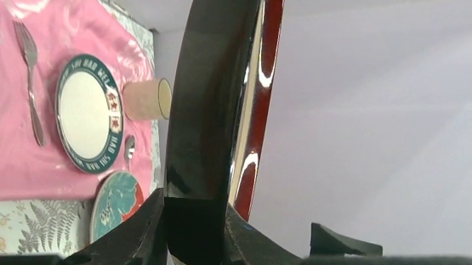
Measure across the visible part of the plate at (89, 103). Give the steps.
Physical size ≈ 19.7 cm
Opposite edges: (84, 54), (93, 173)
Size in the image = √((93 - 84)² + (173 - 54)²) = 119 px
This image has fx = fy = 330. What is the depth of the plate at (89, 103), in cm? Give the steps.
Depth = focal length · physical size / size in the image = 330 · 19.7 / 119 = 54.6 cm
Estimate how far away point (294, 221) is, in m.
0.876
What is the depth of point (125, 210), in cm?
68.8
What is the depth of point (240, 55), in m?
0.101
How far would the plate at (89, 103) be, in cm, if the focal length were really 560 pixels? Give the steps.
Depth = focal length · physical size / size in the image = 560 · 19.7 / 119 = 92.7 cm
